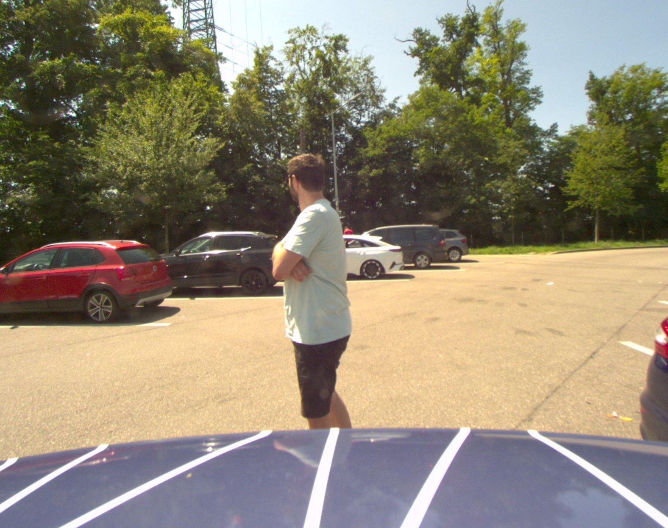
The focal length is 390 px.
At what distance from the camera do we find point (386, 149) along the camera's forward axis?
2684cm

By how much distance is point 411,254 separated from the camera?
14.6 m

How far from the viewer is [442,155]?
87.9 ft

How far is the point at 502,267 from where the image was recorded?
50.9 feet

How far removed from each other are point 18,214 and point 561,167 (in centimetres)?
4007

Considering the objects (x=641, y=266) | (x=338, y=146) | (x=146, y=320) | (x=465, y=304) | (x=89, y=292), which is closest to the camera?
(x=89, y=292)

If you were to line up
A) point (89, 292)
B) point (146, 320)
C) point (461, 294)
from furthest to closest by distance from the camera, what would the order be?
point (461, 294) → point (146, 320) → point (89, 292)

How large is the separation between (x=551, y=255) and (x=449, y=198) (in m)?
8.46

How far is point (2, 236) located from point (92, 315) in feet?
57.2

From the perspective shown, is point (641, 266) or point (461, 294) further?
point (641, 266)

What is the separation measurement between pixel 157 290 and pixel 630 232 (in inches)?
2012

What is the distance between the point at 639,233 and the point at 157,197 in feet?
140

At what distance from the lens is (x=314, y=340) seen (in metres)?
1.90

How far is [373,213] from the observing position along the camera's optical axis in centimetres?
2747

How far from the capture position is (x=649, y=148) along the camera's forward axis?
39.3m

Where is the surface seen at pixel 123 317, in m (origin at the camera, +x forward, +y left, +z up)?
(8.18, 4.36, -1.09)

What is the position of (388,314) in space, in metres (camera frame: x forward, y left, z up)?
(7.71, -1.11, -0.97)

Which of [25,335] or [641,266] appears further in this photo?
[641,266]

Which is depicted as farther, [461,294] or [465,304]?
[461,294]

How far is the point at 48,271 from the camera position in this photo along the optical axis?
23.4ft

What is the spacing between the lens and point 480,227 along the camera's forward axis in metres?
31.6

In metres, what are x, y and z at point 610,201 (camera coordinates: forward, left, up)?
(24.99, -18.28, 4.15)

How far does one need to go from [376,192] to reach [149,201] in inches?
597
